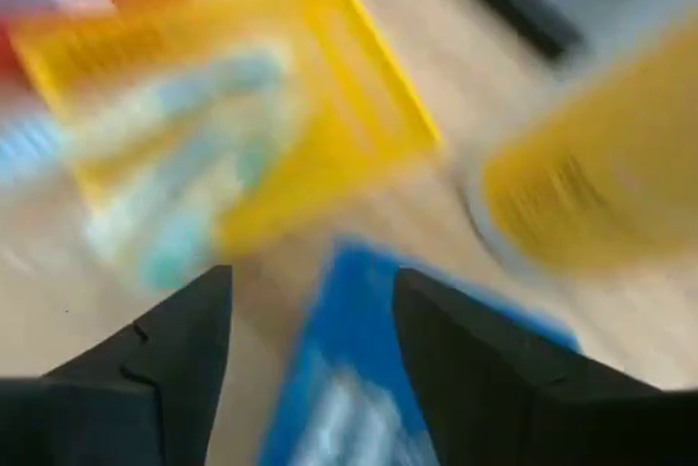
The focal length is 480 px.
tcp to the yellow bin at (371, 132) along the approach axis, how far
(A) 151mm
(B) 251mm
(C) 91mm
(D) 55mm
A

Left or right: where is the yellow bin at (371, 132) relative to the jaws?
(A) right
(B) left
A

